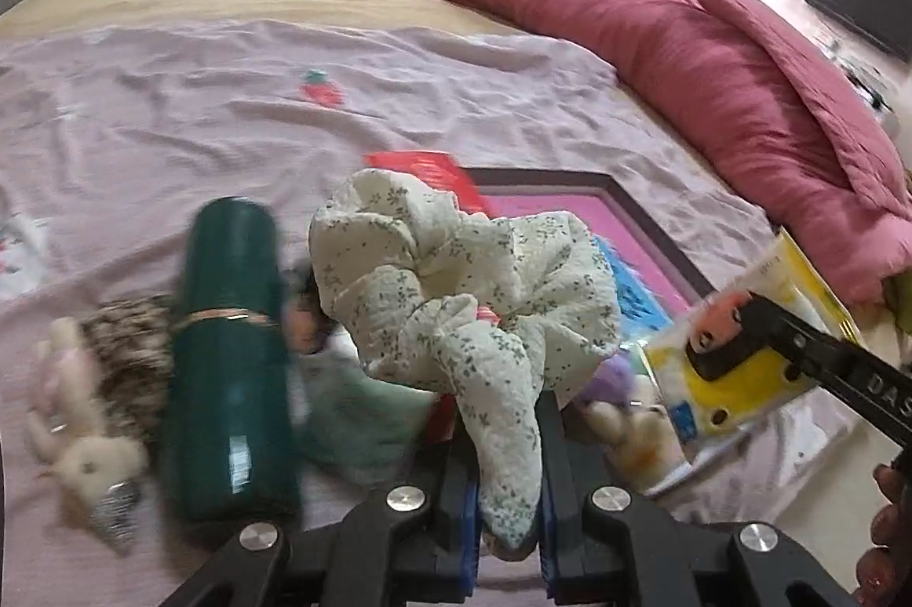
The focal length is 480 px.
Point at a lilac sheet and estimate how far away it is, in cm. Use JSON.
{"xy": [125, 121], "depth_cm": 35.0}
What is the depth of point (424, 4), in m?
0.98
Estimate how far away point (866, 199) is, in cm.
55.4
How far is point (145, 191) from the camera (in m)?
0.31
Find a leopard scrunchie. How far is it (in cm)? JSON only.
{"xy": [125, 349], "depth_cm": 16.9}
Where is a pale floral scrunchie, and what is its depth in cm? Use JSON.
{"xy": [463, 294], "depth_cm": 10.5}
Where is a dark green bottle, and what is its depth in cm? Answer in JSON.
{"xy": [228, 357], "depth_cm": 18.8}
